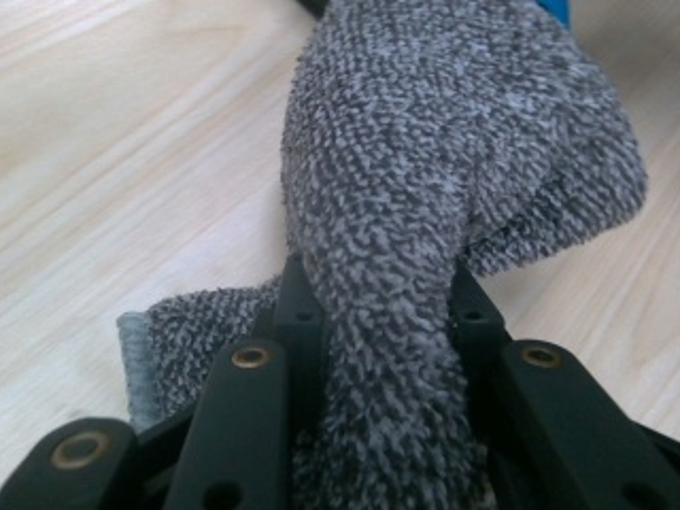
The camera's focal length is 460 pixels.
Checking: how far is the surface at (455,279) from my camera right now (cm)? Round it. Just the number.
9
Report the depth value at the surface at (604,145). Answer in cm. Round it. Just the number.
10
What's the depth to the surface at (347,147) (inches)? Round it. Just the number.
3
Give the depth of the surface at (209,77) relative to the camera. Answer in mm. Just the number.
145
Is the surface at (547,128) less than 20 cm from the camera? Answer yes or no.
Yes
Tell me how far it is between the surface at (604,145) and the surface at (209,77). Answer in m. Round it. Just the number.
0.11
